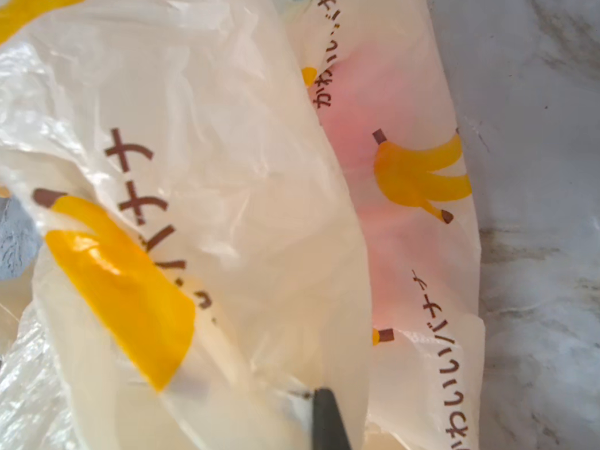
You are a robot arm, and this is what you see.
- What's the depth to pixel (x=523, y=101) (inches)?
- 8.7in
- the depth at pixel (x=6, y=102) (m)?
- 0.093m
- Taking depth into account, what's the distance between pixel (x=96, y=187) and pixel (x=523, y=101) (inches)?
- 9.1in
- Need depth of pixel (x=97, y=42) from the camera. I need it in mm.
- 96mm
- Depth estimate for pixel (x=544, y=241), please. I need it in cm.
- 21.1cm
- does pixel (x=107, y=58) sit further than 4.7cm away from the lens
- Yes
